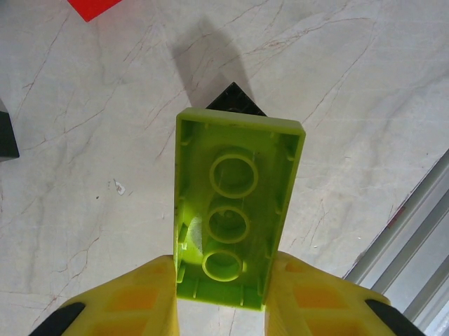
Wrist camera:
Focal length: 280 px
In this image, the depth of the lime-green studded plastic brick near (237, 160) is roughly 7.6 cm.
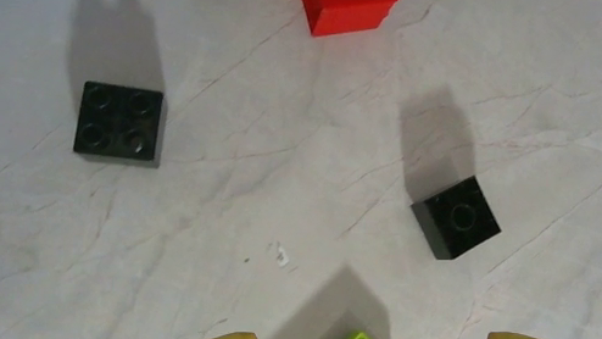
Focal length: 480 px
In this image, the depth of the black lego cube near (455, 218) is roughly 23.7 cm.
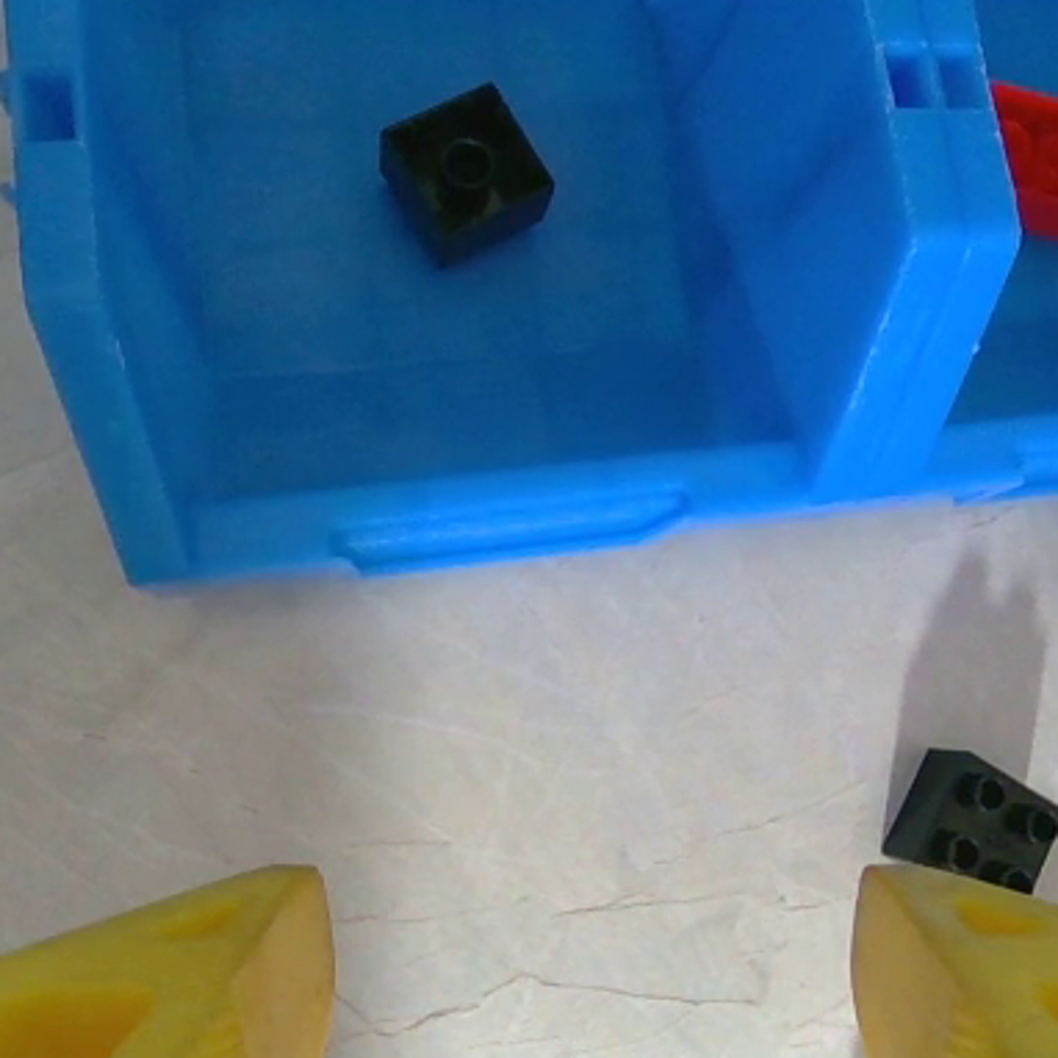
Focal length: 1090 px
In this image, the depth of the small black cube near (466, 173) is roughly 26.6 cm.
